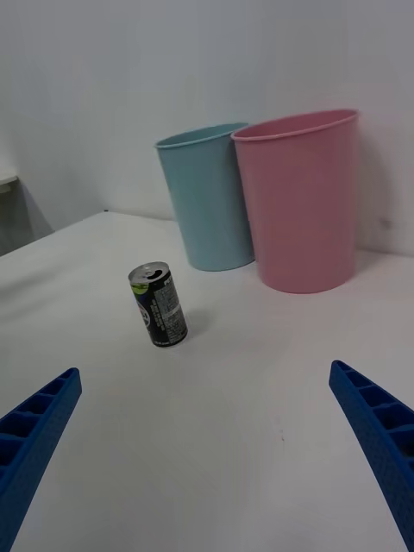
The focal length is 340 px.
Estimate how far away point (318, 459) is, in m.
0.280
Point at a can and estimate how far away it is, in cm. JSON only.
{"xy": [159, 305], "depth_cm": 41.5}
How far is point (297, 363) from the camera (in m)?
0.376
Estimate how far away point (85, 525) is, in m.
0.272
